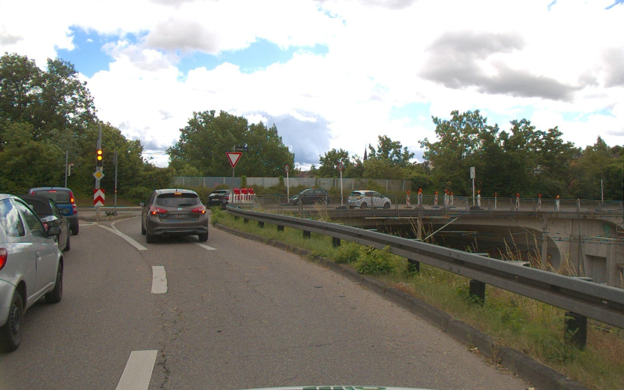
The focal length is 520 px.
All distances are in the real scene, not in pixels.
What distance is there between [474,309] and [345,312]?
1.64 meters

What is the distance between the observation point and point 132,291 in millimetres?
8214

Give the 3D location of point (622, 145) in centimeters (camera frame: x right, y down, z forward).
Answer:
(3999, -586, 6881)

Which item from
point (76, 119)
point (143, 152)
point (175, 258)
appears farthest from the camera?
point (76, 119)

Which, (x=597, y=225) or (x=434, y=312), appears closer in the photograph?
(x=434, y=312)

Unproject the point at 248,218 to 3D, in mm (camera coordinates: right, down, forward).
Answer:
(-2534, 944, 19451)

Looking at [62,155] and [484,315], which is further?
[62,155]

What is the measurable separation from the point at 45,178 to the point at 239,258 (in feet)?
125

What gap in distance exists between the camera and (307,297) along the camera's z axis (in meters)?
7.79

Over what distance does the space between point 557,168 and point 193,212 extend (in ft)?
190

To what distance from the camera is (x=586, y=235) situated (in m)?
43.5

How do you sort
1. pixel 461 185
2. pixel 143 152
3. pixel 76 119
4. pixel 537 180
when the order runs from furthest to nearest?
pixel 537 180
pixel 461 185
pixel 76 119
pixel 143 152

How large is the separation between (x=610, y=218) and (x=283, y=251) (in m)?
40.7

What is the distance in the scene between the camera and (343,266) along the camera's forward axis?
10.1m

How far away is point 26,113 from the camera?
166 ft

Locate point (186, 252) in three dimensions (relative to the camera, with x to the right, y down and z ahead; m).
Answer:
(-3.27, 1.45, 13.16)

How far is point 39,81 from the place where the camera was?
51667 millimetres

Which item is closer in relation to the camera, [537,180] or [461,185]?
[461,185]

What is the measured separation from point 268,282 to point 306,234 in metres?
5.63

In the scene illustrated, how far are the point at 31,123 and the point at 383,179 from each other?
1453 inches

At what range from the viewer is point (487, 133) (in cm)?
6144

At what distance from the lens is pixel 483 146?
59.3 m

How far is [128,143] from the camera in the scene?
4882 centimetres
